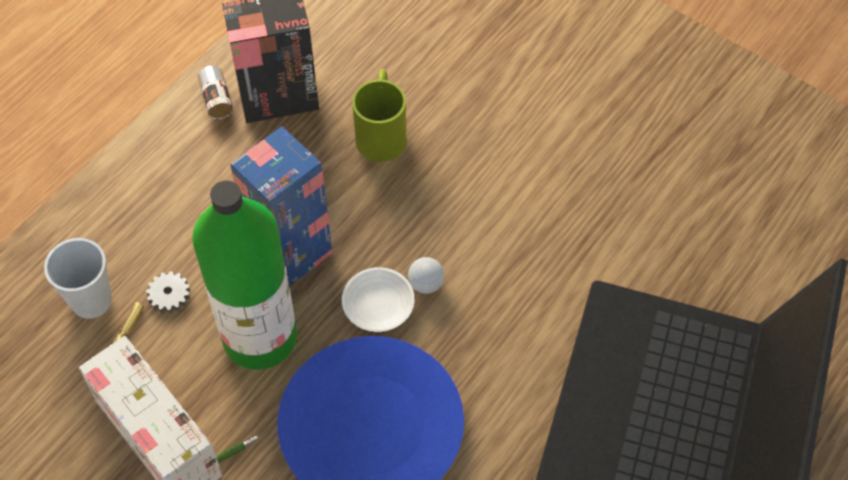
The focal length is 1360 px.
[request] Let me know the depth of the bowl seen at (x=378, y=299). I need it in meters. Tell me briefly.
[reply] 1.61m.
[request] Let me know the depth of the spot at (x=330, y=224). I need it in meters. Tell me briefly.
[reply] 1.67m.
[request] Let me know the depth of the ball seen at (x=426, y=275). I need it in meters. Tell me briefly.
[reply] 1.59m.
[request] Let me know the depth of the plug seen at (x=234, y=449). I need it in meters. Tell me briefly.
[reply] 1.51m.
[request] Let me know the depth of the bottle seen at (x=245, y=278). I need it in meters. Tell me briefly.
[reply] 1.38m.
